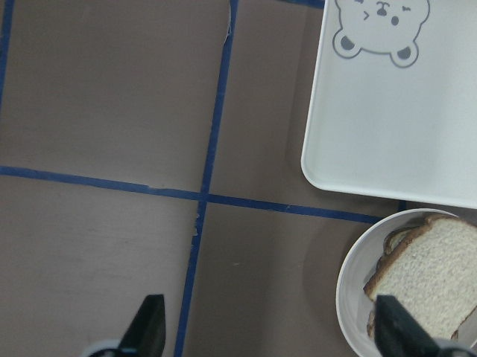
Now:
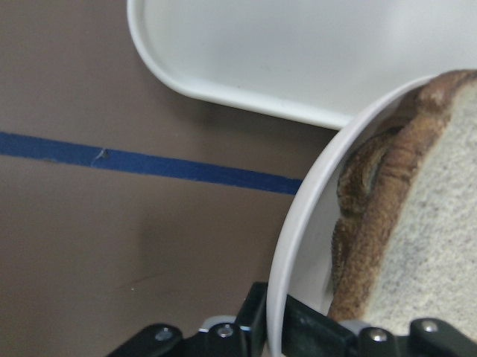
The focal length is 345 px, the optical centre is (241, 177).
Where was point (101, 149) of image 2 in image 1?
[262, 201]
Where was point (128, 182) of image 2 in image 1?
[273, 216]
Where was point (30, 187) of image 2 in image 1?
[234, 218]
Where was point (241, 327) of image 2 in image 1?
on the gripper
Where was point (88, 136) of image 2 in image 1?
[257, 196]
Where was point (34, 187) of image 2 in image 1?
[235, 218]
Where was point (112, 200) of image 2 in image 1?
[266, 224]
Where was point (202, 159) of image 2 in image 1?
[307, 204]
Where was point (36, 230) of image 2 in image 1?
[236, 237]
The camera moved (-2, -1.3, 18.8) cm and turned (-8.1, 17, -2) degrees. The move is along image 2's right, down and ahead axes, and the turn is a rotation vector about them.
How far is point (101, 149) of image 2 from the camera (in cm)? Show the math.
Match in image 1: (262, 201)
Lens distortion: small
Corrected for the turn = (262, 201) rotated by (8.1, -17, 2) degrees = (158, 151)
Parallax in x = 158 − 101 = 57 px
Pixels from centre = 158 − 241 = -83 px
Depth = (focal length × move right − pixels from centre × move ahead) ÷ parallax = (345 × (-2) − (-83) × 18.8) ÷ 57 = (-690 − (-1560.4)) ÷ 57 = 870.4 ÷ 57 = 15.3 cm
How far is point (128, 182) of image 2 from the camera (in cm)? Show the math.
Match in image 1: (273, 216)
Lens distortion: small
Corrected for the turn = (273, 216) rotated by (8.1, -17, 2) degrees = (169, 166)
Parallax in x = 169 − 128 = 41 px
Pixels from centre = 169 − 241 = -72 px
Depth = (focal length × move right − pixels from centre × move ahead) ÷ parallax = (345 × (-2) − (-72) × 18.8) ÷ 41 = (-690 − (-1353.6)) ÷ 41 = 663.6 ÷ 41 = 16.2 cm
